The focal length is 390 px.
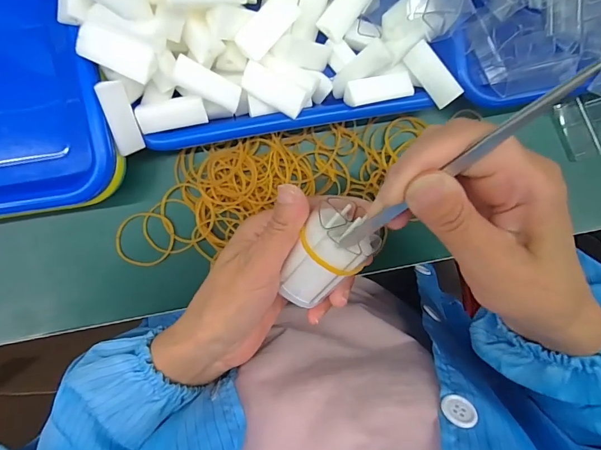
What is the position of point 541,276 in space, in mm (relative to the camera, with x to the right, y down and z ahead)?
(103, 22, 170)

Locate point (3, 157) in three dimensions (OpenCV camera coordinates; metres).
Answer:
(-0.204, -0.046, 0.263)

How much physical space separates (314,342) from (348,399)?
0.07 m

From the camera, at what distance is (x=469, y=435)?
0.726ft

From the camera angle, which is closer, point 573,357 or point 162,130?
point 573,357

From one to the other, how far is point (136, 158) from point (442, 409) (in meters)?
0.26

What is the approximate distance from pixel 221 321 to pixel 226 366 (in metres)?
0.04

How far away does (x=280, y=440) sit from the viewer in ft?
0.71

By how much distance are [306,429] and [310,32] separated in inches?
10.11

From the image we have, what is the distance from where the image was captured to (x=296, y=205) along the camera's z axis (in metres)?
0.21

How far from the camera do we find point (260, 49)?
25.2 cm

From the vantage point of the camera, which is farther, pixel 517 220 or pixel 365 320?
pixel 365 320

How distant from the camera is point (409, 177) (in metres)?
0.17

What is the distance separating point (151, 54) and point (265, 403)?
0.718ft

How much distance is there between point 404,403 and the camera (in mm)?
238

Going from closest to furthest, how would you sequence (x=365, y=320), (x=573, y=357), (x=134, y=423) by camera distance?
(x=573, y=357) < (x=134, y=423) < (x=365, y=320)

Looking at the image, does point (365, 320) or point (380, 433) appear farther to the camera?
point (365, 320)

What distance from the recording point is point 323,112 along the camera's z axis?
277 mm

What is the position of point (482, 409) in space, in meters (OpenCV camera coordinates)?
(0.109, 0.110, 0.240)

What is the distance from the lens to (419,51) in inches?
10.44

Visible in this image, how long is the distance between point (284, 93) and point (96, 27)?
11.9cm

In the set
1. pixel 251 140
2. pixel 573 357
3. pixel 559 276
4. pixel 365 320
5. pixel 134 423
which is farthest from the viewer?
pixel 365 320

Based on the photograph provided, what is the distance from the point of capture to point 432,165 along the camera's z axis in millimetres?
164
